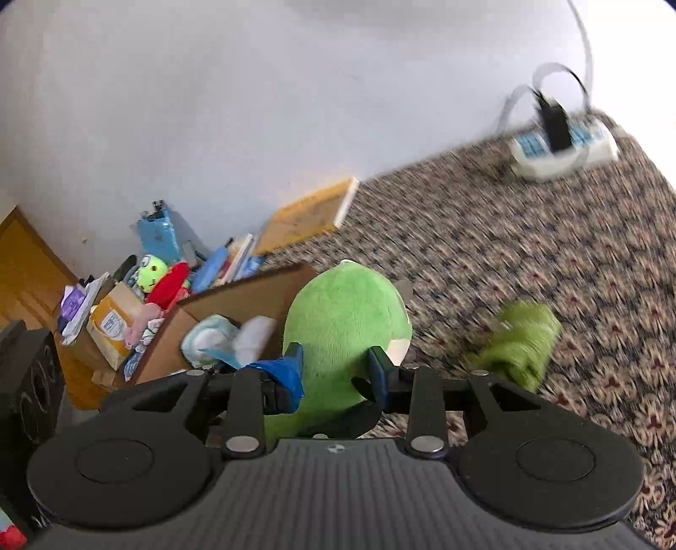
depth margin the open cardboard box at x=254, y=296 over the rolled green towel at x=520, y=343:
22.0 cm
depth margin the yellow book at x=309, y=216 over the surface at x=547, y=113:
40.3 cm
depth margin the surface at x=395, y=190 over the surface at x=484, y=246:
24.0 cm
